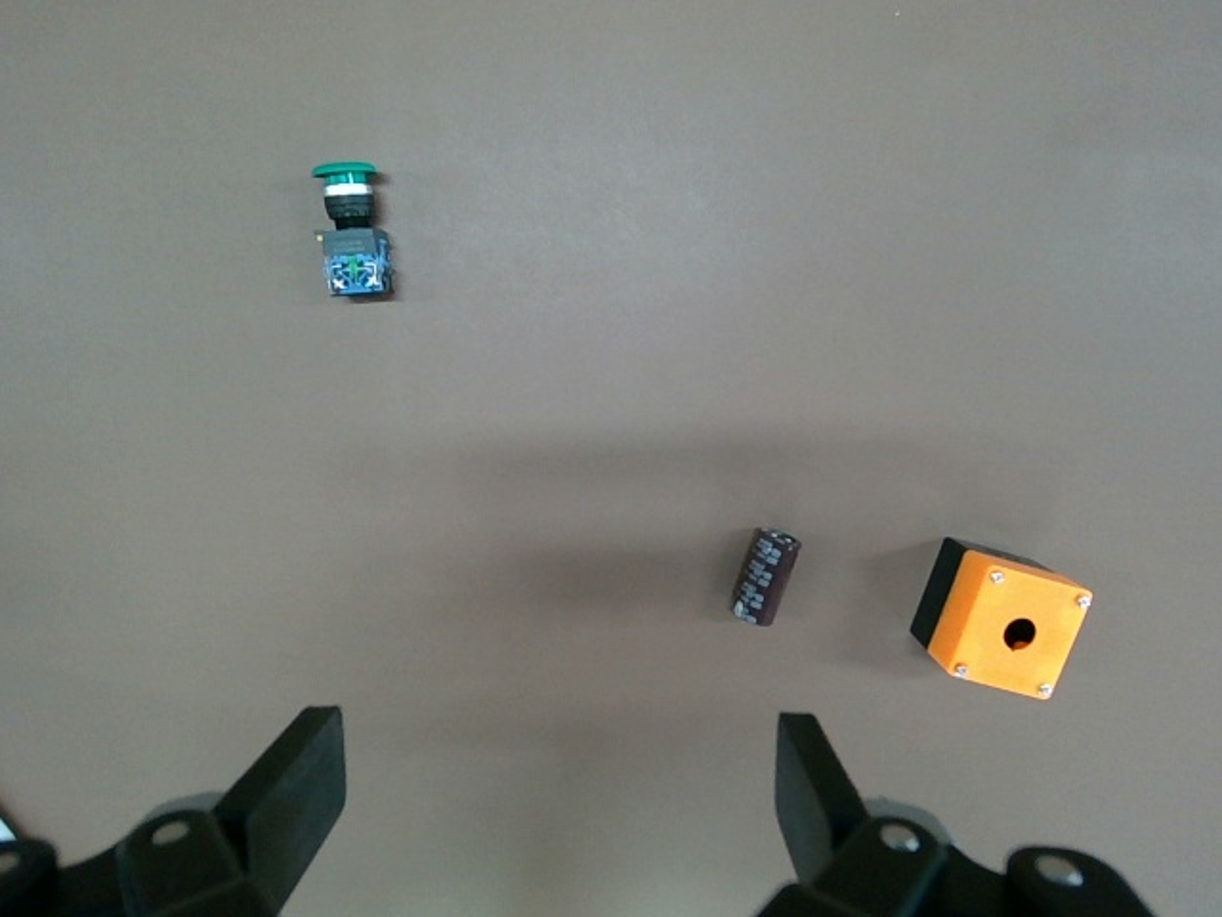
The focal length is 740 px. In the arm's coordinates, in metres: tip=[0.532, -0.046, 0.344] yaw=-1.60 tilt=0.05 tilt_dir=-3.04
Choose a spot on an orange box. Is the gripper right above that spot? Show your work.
Orange box: pixel (999, 619)
Going straight down, the gripper lands at: (591, 467)
Gap right in the image ≈ 0.256 m
Gap up in the image ≈ -0.091 m
Image right, in the arm's axes = (cos(yaw), sin(yaw)) = (cos(-1.60), sin(-1.60)) = (-0.029, -1.000)
Image up, in the arm's axes = (-sin(yaw), cos(yaw)) = (1.000, -0.029)
Move = gap right × image right + gap up × image up = 0.256 × (-0.029, -1.000) + (-0.091) × (1.000, -0.029) = (-0.098, -0.253) m
Target = tip + move = (0.532, -0.046) + (-0.098, -0.253) = (0.434, -0.299) m
Distance to move = √((-0.098)² + (-0.253)²) = 0.271 m
Lined up (within 0.02 m)? 0.271 ≥ 0.02, so no
